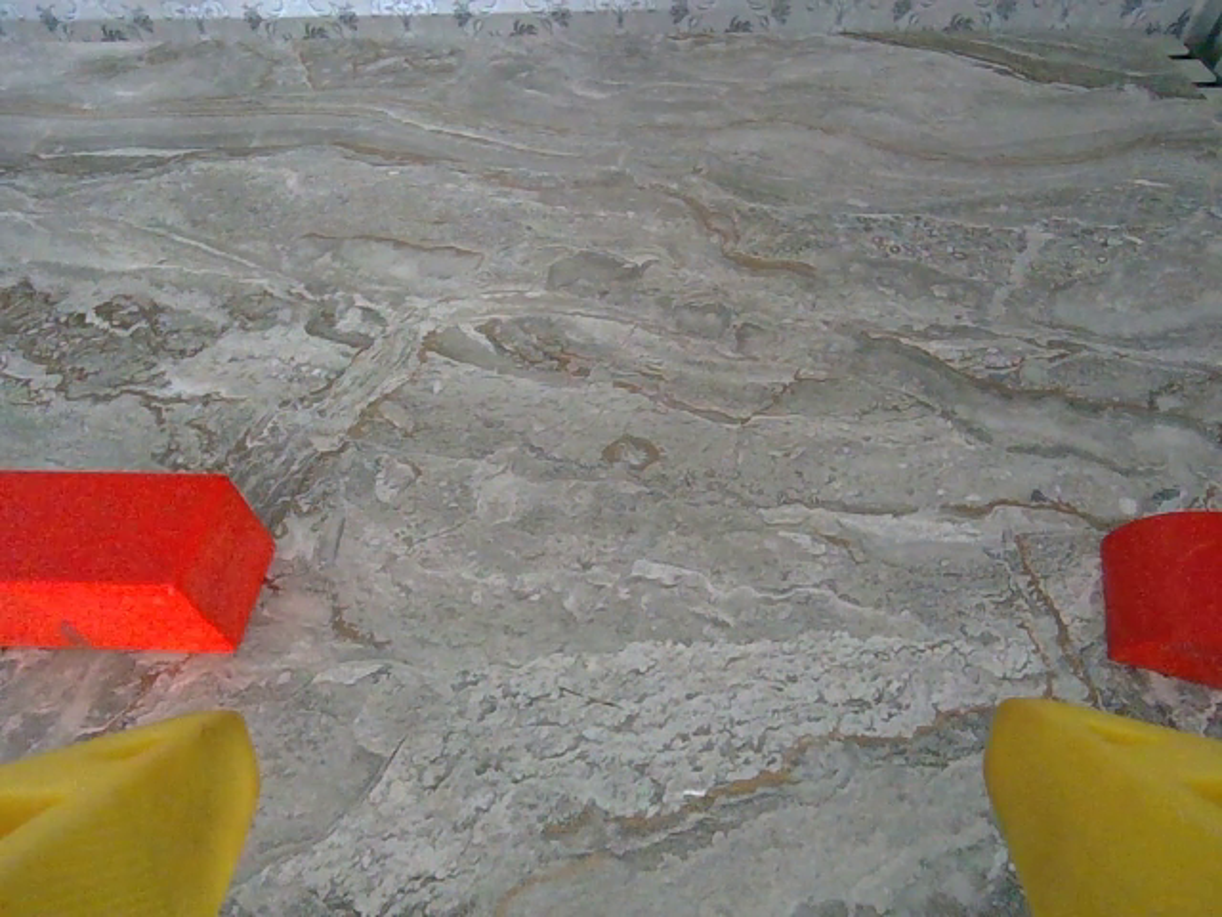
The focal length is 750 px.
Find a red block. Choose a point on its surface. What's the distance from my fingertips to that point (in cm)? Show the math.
Where the fingertips would meet: at (621, 741), depth ~ 9.3 cm
Red block: at (117, 562), depth ~ 14.7 cm
Ahead = object depth - fingertip depth = 14.7 - 9.3 = 5.4 cm
Right of the fingertips ~ -10.0 cm
Down from the fingertips ~ -1.5 cm
Distance = sqrt(ahead**2 + right**2 + down**2) = sqrt(5.4**2 + (-10.0)**2 + (-1.5)**2) = 11.5 cm
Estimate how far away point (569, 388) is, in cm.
21.4
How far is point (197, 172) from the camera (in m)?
0.30
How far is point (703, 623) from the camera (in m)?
0.17
